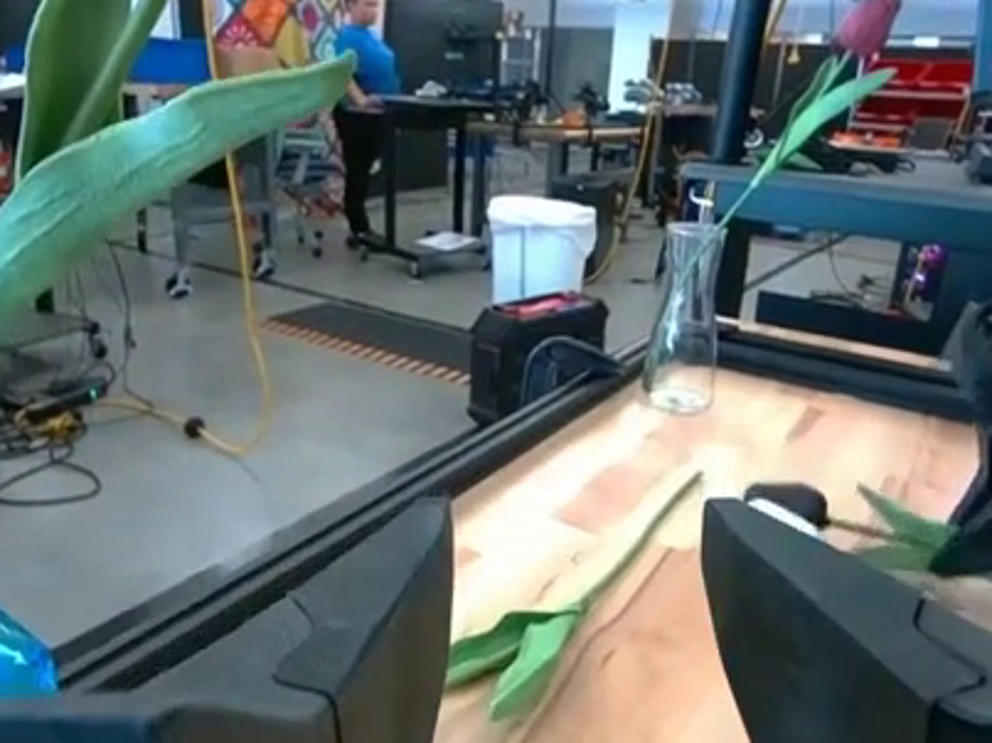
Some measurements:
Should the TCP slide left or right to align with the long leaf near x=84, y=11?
I'm going with left.

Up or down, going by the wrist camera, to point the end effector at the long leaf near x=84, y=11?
The answer is up.

